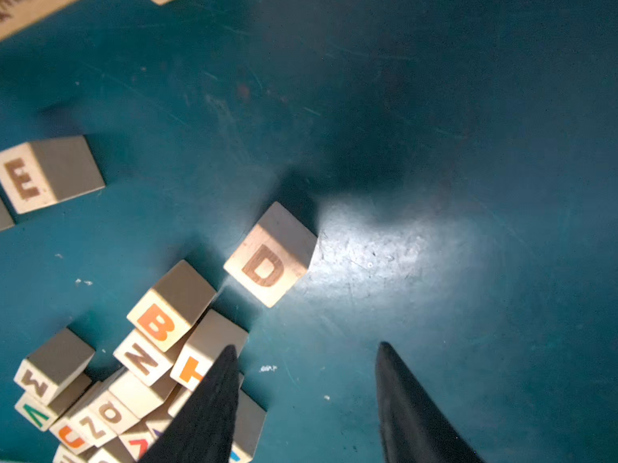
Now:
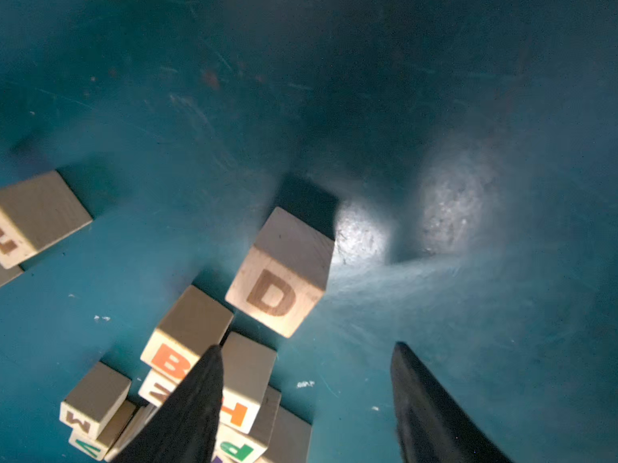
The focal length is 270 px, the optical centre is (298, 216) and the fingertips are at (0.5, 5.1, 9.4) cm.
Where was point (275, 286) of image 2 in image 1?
[269, 260]
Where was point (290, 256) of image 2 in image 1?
[284, 238]
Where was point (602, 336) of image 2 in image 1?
[509, 344]
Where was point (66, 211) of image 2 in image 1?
[85, 173]
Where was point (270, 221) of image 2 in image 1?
[270, 210]
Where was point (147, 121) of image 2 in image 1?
[181, 112]
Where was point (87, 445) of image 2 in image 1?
[34, 411]
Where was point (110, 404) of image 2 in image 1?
[73, 369]
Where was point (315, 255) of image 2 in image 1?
[303, 243]
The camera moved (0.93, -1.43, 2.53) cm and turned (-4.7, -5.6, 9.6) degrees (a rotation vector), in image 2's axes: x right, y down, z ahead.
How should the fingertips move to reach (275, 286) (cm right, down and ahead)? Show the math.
Match in image 1: (269, 260)
Lens distortion: small
With the camera's turn undone = (269, 260) rotated by (4.7, 5.6, -9.6) degrees = (301, 239)
Parallax in y = 239 − 286 = -47 px
Pixels from centre = 239 − 216 = 23 px
Depth = (focal length × move down − pixels from centre × move ahead) / parallax = (270 × (-1.43) − 23 × 2.53) / (-47) = (-386.1 − 58.19) / (-47) = -444.29 / (-47) = 9.5 cm
Right of the camera ≈ -0.8 cm
Down from the camera ≈ 2.3 cm
Offset = (right, down, depth) − fingertips = (-0.8, 2.3, 9.5) − (0.5, 5.1, 9.4) = (-1.3, -2.8, 0.1) cm
Would the fingertips close on that exact spot? no
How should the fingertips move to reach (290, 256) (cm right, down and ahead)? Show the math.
Match in image 1: (284, 238)
Lens distortion: small
With the camera's turn undone = (284, 238) rotated by (4.7, 5.6, -9.6) degrees = (312, 216)
Parallax in y = 216 − 256 = -40 px
Pixels from centre = 216 − 216 = 0 px
Depth = (focal length × move down − pixels from centre × move ahead) / parallax = (270 × (-1.43) − 0 × 2.53) / (-40) = (-386.1 − 0) / (-40) = -386.1 / (-40) = 9.7 cm
Right of the camera = (x − centre x) × depth / focal length = (290 − 298) × 9.7 / 270 = -0.3 cm
Down from the camera = (y − centre y) × depth / focal length = (256 − 216) × 9.7 / 270 = 1.4 cm
Offset = (right, down, depth) − fingertips = (-0.3, 1.4, 9.7) − (0.5, 5.1, 9.4) = (-0.8, -3.7, 0.3) cm
Would the fingertips close on that exact spot? no
